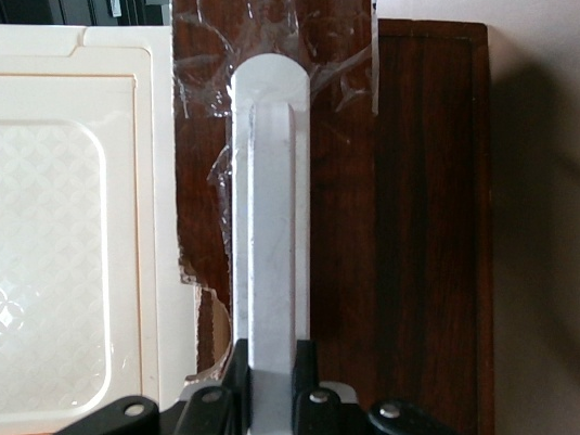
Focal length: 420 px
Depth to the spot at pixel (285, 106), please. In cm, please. Approximately 13.7cm
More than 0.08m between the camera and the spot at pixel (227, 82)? Yes
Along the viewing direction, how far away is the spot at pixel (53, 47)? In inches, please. Approximately 11.3in
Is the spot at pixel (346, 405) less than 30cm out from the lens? Yes
